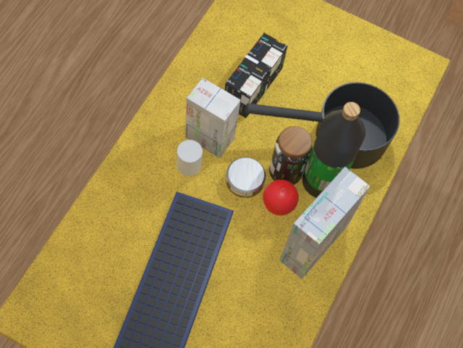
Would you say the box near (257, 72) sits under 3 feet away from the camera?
no
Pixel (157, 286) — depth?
5.0 feet
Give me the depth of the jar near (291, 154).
5.0 feet
